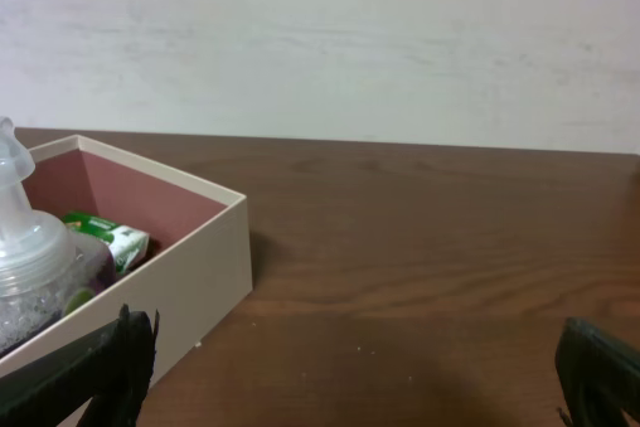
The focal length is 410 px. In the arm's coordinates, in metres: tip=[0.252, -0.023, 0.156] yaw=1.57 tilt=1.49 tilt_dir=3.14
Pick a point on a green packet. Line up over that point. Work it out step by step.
Green packet: at (126, 239)
Going straight down, the gripper lands: below the picture
Offset right in the picture ≈ -0.187 m
Offset up in the picture ≈ 0.213 m
Picture right, in the arm's axes = (cos(yaw), sin(yaw)) = (cos(1.57), sin(1.57)) = (0.001, 1.000)
Picture up, in the arm's axes = (-sin(yaw), cos(yaw)) = (-1.000, 0.001)
Move = offset right × picture right + offset up × picture up = -0.187 × (0.001, 1.000) + 0.213 × (-1.000, 0.001) = (-0.213, -0.187) m
New position = tip + move = (0.252, -0.023) + (-0.213, -0.187) = (0.039, -0.210) m
Distance to move = √((-0.213)² + (-0.187)²) = 0.283 m
Lined up before the move (within 0.02 m)? 0.283 ≥ 0.02, so no
